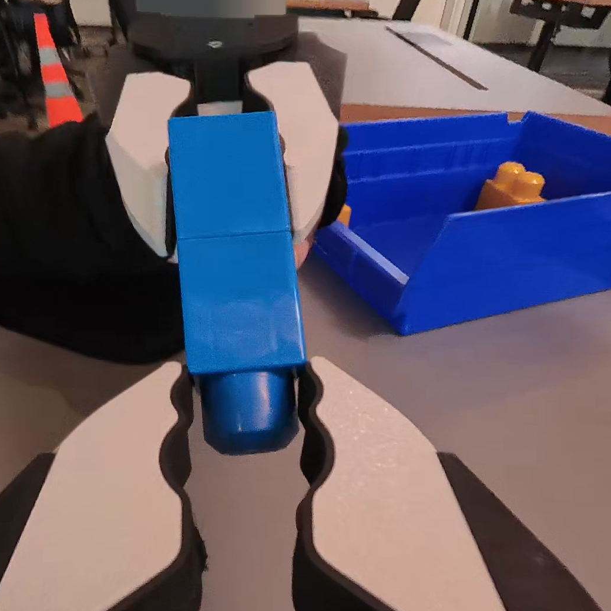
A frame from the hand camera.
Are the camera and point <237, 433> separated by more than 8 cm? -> Yes
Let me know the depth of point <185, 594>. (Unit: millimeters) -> 65 mm
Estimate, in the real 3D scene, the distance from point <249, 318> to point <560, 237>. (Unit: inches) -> 13.4 in
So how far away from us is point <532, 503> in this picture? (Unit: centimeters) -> 26.4 cm
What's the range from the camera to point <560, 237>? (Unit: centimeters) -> 39.6 cm
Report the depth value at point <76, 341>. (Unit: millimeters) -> 324 mm
